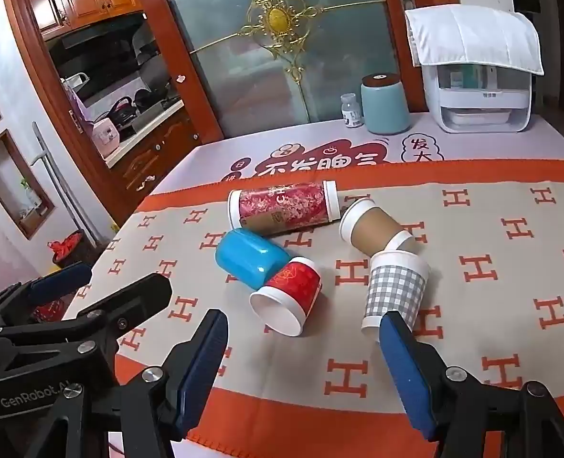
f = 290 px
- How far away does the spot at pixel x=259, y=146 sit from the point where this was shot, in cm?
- 82.2 centimeters
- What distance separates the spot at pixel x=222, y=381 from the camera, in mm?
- 327 millimeters
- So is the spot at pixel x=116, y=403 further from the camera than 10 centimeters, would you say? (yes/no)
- No
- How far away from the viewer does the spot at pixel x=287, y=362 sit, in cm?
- 32.3 centimeters
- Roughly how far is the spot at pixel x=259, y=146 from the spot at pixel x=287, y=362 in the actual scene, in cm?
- 64.0 centimeters
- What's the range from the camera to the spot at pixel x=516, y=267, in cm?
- 29.7 centimeters
